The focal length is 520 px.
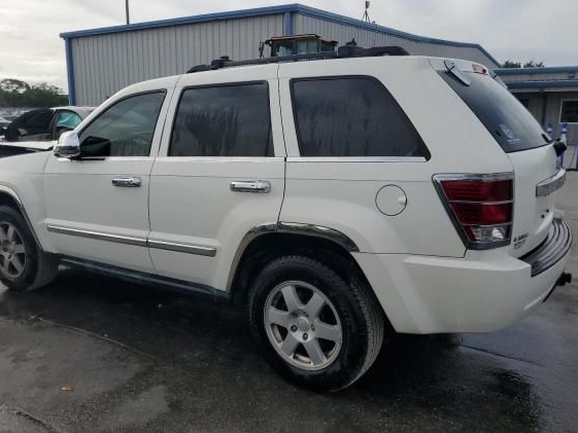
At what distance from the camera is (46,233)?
426 centimetres

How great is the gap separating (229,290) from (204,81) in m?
1.41

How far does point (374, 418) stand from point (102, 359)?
6.06 ft

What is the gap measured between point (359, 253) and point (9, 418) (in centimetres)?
211

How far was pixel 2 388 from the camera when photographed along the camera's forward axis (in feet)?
10.2

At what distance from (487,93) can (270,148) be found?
4.22 feet

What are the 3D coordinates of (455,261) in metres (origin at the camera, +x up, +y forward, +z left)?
(-0.22, 2.54, -0.81)

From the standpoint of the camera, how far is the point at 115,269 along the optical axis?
13.0 feet

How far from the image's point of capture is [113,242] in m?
3.80

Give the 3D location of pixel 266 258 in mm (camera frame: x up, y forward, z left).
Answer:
(-259, 3178, 140)

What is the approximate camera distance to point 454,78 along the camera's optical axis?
279cm

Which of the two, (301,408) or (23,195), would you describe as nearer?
(301,408)

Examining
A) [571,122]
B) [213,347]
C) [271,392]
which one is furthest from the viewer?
[571,122]

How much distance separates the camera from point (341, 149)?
2.86 metres

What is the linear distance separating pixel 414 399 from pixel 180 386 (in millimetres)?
1390

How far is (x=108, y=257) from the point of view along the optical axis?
391 centimetres

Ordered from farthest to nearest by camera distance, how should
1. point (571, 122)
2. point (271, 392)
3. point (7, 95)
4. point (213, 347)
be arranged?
point (7, 95) → point (571, 122) → point (213, 347) → point (271, 392)

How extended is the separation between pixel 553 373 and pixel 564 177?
1.25 m

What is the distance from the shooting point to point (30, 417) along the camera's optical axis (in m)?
2.83

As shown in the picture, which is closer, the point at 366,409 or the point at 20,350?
the point at 366,409

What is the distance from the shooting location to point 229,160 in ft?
10.5

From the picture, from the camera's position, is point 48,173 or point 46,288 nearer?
point 48,173

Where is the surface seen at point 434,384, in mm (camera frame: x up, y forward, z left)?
(-1026, 3212, -887)
